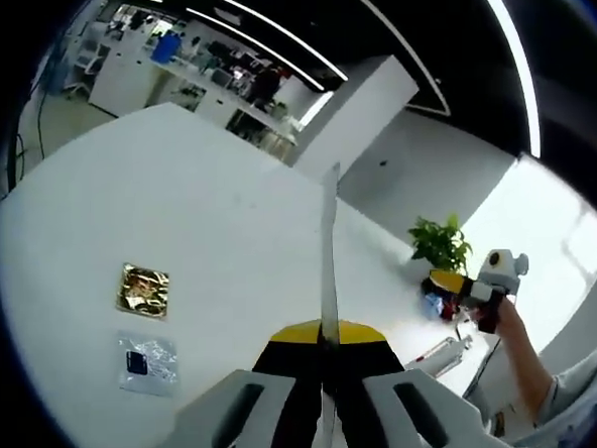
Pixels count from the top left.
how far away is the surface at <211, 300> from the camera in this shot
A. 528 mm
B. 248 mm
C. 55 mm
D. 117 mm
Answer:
B
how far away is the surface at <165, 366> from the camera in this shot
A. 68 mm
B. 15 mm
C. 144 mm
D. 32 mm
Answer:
C
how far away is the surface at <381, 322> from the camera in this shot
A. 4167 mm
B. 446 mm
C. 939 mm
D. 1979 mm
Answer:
B
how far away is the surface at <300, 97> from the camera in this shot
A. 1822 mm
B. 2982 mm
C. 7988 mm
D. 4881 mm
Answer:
D
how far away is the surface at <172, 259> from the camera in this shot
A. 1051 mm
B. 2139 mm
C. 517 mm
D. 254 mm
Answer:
D
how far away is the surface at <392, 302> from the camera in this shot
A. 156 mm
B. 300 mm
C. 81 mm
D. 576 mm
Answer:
D
